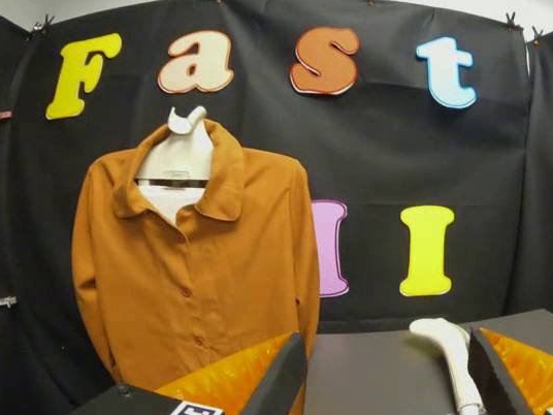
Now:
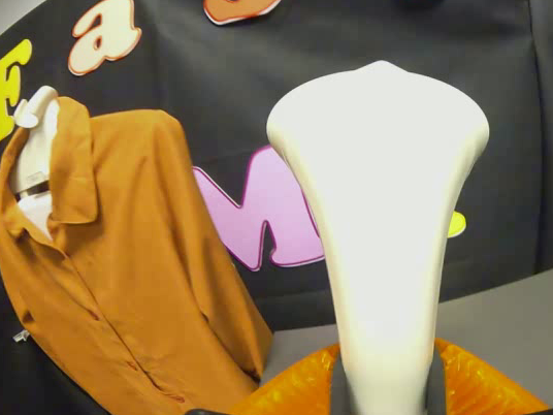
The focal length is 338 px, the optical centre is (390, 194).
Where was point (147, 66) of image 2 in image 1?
[232, 107]
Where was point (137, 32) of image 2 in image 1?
[230, 74]
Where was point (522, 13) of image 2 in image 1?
[521, 128]
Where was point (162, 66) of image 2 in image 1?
[246, 112]
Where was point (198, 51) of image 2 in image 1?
[278, 108]
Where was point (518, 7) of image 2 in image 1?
[519, 123]
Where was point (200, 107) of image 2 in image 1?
hidden
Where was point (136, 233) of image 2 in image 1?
[264, 238]
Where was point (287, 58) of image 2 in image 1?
[345, 136]
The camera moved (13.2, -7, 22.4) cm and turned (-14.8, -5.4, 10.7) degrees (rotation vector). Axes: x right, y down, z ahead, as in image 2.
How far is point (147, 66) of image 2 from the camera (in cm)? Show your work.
Same point in image 1: (232, 107)
Lens distortion: too large to triangulate
Estimated depth ≈ 58.4 cm
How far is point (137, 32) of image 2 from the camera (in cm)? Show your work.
Same point in image 1: (230, 74)
Lens distortion: too large to triangulate
Estimated depth ≈ 54.9 cm
